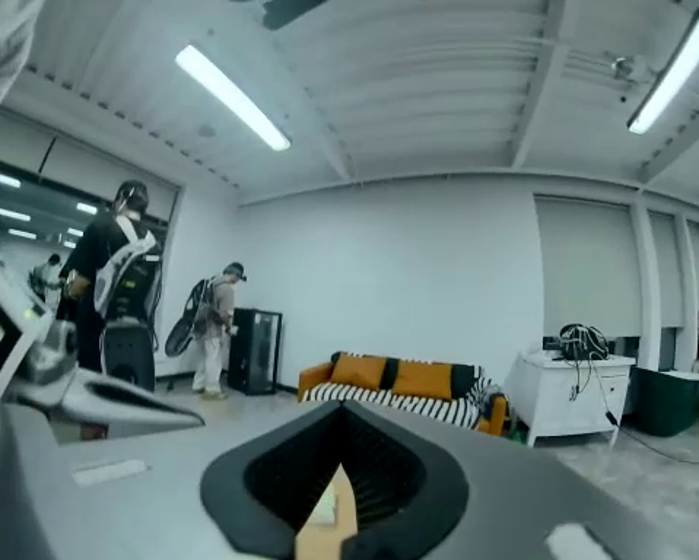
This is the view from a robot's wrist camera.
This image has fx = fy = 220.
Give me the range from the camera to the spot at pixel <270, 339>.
I'd estimate 2.54 metres.

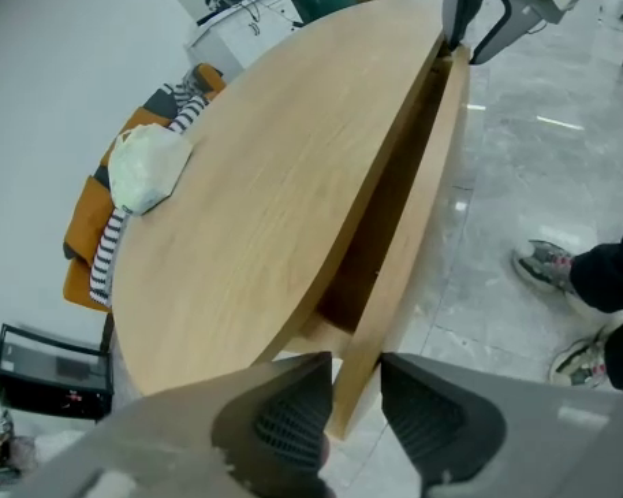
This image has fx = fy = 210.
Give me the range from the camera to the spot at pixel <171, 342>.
I'd estimate 0.14 metres.

